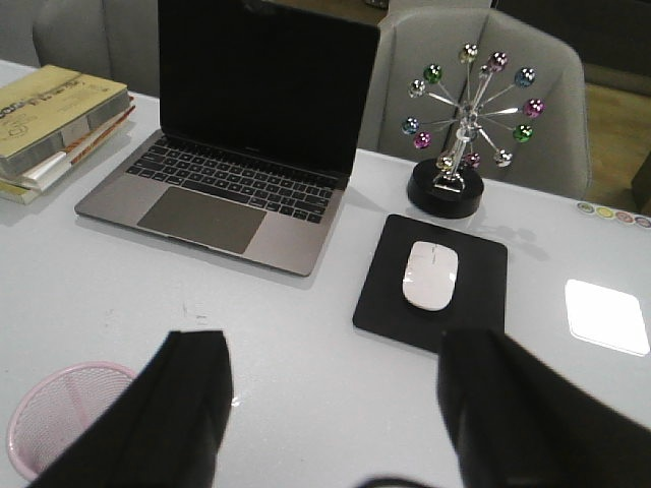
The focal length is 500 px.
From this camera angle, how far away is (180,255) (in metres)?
0.59

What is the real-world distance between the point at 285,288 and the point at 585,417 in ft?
1.65

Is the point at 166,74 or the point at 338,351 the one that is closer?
the point at 338,351

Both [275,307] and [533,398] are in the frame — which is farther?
[275,307]

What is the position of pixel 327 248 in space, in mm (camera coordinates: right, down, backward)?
(6, 20, -627)

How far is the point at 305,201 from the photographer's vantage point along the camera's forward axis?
2.213 ft

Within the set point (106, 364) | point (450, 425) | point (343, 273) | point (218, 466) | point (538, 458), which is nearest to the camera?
point (538, 458)

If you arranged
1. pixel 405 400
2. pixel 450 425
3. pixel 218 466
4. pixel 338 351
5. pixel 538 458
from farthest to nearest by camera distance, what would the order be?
pixel 338 351, pixel 405 400, pixel 218 466, pixel 450 425, pixel 538 458

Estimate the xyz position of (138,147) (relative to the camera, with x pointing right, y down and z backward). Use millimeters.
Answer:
(-263, -121, -721)

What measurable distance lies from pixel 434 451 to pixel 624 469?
1.382ft

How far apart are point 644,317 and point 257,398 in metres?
0.47

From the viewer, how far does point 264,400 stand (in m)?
0.47

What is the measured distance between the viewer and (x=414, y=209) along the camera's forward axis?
0.70m

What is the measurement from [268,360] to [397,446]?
145 mm

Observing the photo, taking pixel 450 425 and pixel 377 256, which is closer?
pixel 450 425

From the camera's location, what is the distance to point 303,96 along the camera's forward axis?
0.68m

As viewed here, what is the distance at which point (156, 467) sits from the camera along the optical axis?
0.07 meters

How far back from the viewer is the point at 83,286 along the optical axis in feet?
1.78

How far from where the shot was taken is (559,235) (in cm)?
69.8

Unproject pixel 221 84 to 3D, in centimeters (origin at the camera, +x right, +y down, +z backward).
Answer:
(-14.1, -20.6, -70.2)

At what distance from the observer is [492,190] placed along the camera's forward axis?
2.486ft

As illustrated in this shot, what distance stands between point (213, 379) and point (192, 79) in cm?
67.7

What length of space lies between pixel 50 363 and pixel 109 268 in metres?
0.12
